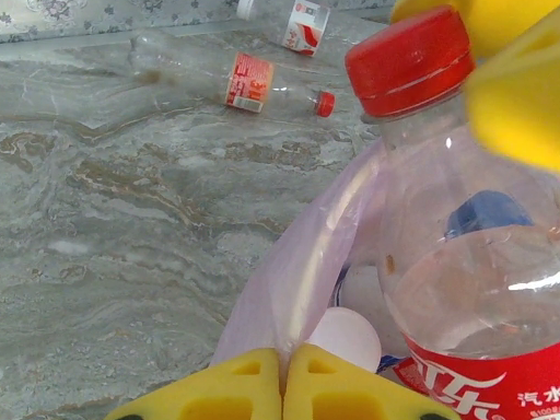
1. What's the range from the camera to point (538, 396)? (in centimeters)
about 10.9 cm
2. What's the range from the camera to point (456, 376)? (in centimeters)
about 11.5 cm
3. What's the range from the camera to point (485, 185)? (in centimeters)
about 10.7 cm
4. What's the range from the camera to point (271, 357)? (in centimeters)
about 8.3 cm
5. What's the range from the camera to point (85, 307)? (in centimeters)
about 36.3 cm
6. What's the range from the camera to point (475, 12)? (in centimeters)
about 12.0 cm
